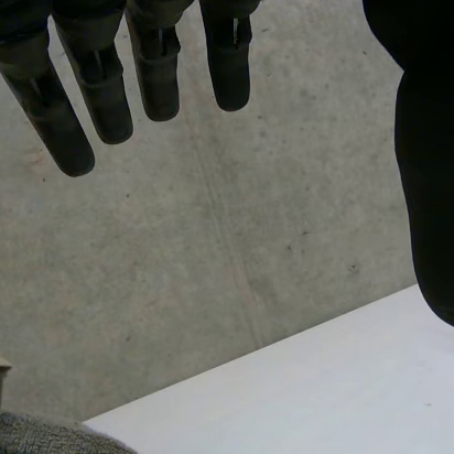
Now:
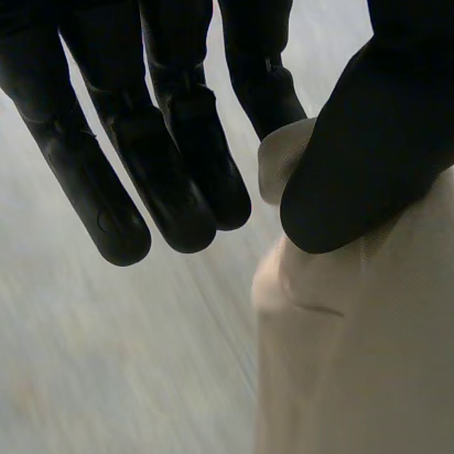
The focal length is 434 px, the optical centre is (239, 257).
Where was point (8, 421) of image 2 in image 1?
[18, 174]
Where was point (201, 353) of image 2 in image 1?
[174, 156]
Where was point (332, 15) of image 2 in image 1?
out of view
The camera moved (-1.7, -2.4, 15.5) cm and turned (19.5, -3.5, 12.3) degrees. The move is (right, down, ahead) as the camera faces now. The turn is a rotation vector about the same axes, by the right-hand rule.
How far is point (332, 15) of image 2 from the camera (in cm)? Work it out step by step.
In image 1: out of view, so can't triangulate
Depth ≈ 78.4 cm
